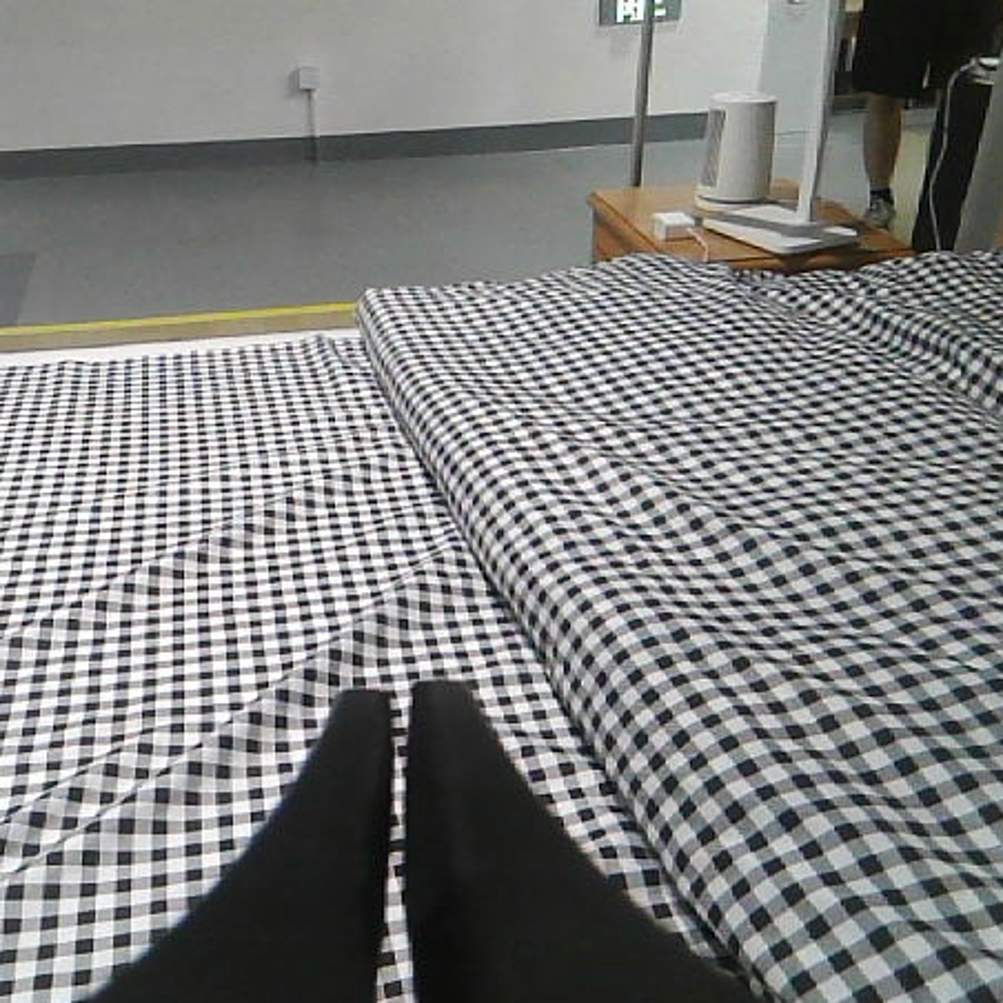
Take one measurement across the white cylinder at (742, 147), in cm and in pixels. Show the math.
Real size ~ 11.0 cm
Opposite edges: (707, 144), (771, 151)
Size in pixels = sqrt((771 - 707)**2 + (151 - 144)**2) = 64 px
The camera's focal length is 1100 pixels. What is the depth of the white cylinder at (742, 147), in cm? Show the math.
Depth = focal length * real size / size in pixels = 1100 * 11.0 / 64 = 189.1 cm
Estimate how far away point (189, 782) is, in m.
0.73
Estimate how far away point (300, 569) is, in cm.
96.4
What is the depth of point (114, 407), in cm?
129.4
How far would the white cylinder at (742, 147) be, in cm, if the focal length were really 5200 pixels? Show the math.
Depth = focal length * real size / size in pixels = 5200 * 11.0 / 64 = 893.8 cm
